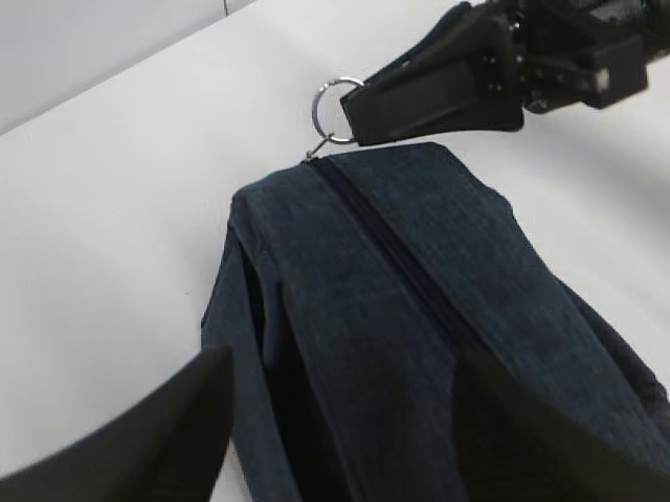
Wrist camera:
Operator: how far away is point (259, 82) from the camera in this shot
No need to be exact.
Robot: ~51 cm
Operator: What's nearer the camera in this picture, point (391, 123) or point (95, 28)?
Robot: point (391, 123)
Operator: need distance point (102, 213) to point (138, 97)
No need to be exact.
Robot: ~14 cm
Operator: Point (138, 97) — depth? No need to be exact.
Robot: ~50 cm
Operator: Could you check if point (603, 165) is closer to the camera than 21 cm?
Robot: no
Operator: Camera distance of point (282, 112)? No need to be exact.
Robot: ~49 cm
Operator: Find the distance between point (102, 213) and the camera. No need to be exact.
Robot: ~43 cm
